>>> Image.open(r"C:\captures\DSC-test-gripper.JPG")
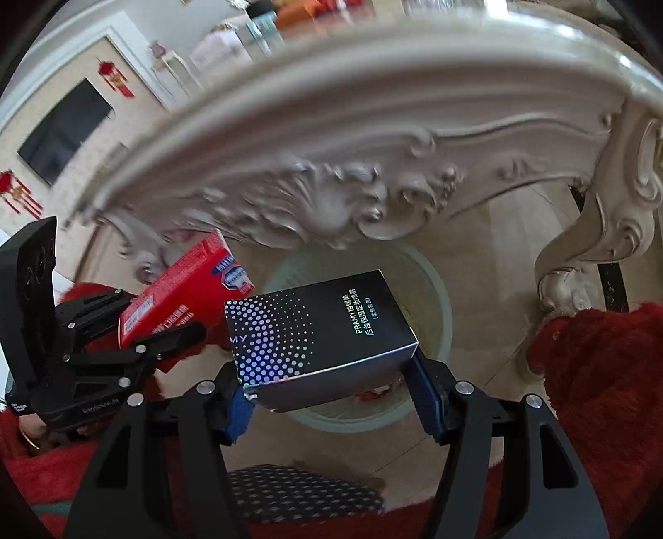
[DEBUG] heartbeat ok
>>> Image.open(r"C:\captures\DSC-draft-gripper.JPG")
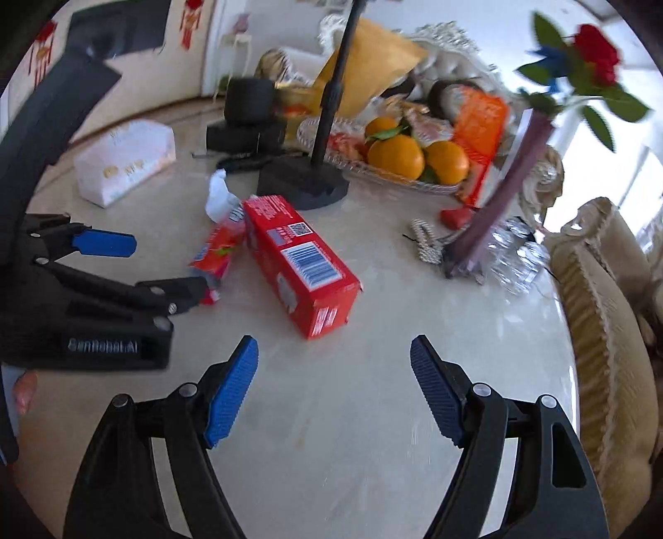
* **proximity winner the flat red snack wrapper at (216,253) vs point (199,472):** point (199,472)
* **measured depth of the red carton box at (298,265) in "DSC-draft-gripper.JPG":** 14.7 centimetres
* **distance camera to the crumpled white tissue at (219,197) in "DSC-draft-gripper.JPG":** 22.0 centimetres
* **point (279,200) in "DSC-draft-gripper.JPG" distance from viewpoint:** 18.7 centimetres
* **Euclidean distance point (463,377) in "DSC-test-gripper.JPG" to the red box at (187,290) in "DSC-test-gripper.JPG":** 45.8 centimetres
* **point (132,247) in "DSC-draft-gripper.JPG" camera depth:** 14.4 centimetres
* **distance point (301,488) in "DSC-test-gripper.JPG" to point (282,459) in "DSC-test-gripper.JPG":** 21.9 centimetres
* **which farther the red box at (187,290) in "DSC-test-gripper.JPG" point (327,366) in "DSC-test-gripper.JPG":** the red box at (187,290) in "DSC-test-gripper.JPG"
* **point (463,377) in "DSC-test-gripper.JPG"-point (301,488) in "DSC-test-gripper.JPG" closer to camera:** point (301,488) in "DSC-test-gripper.JPG"
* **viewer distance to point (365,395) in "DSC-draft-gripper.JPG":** 14.8 centimetres
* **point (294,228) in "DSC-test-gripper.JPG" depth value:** 25.2 centimetres
